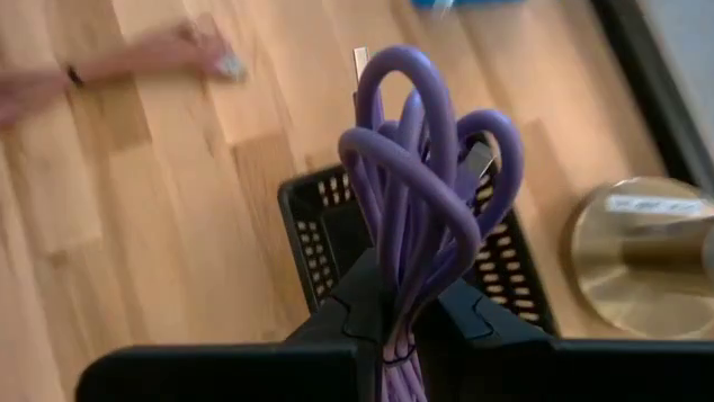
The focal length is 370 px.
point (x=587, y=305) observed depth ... 235 millimetres
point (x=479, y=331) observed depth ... 60 millimetres
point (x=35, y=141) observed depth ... 236 millimetres
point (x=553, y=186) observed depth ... 246 millimetres
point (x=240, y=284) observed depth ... 229 millimetres
